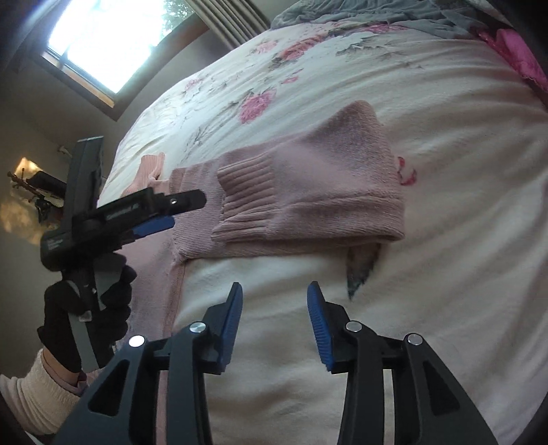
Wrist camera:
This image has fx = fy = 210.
**Question:** distance from camera to the point at (188, 137) (mm)? Answer in JSON.
**Answer:** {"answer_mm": 395}

**Question:** distance from camera to the point at (415, 125) (mm)? Answer in JSON.
**Answer:** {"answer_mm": 142}

**Question:** distance from camera to the point at (395, 188) (mm)? Answer in JSON.
**Answer:** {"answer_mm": 120}

